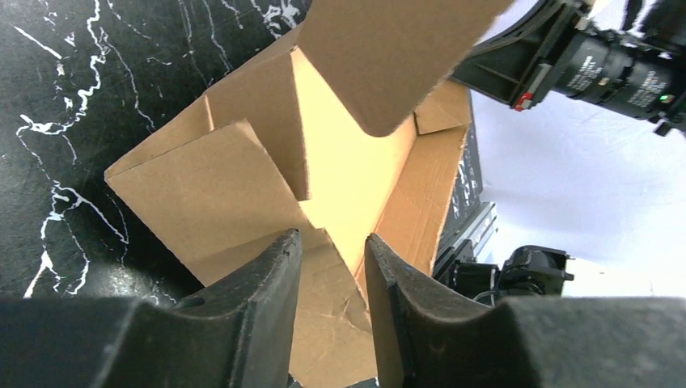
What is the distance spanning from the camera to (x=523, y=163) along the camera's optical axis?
2.254 feet

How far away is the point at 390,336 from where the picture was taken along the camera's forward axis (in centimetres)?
8.8

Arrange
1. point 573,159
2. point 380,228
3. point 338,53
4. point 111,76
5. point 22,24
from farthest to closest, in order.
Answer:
point 573,159 > point 380,228 > point 111,76 > point 22,24 > point 338,53

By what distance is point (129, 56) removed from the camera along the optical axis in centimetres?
17.9

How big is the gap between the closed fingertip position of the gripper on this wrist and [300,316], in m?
0.046

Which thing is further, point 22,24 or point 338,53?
point 22,24

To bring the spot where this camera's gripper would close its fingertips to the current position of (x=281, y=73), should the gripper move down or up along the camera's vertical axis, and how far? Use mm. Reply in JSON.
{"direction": "up", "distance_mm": 69}

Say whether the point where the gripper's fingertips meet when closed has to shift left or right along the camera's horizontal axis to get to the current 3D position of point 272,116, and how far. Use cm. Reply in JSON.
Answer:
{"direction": "left", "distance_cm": 2.5}

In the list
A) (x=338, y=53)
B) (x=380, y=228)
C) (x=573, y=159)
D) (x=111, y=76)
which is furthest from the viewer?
(x=573, y=159)

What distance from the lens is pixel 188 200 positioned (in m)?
0.133

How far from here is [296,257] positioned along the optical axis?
0.450ft

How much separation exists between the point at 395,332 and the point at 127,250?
150mm

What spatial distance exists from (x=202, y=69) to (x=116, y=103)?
0.058 metres

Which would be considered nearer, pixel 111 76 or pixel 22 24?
pixel 22 24

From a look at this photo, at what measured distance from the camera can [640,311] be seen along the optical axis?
0.108ft

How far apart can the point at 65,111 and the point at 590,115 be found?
72.8 centimetres

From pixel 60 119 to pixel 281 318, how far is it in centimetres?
13.6

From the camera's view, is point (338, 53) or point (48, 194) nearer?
point (338, 53)

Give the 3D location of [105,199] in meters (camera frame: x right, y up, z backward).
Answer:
(-0.111, -0.001, -0.167)

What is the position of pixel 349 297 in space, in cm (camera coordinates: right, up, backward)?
(0.6, -4.7, -16.3)

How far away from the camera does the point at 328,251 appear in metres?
0.148

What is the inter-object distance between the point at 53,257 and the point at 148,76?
100mm

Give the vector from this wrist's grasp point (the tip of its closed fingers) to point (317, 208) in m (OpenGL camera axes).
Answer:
(-0.011, 0.009, -0.103)

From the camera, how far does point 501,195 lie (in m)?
0.733

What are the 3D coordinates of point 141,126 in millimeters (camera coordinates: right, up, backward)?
(-102, 37, -181)

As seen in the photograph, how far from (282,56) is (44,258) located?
0.132 meters

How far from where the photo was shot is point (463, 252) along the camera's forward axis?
1.901ft
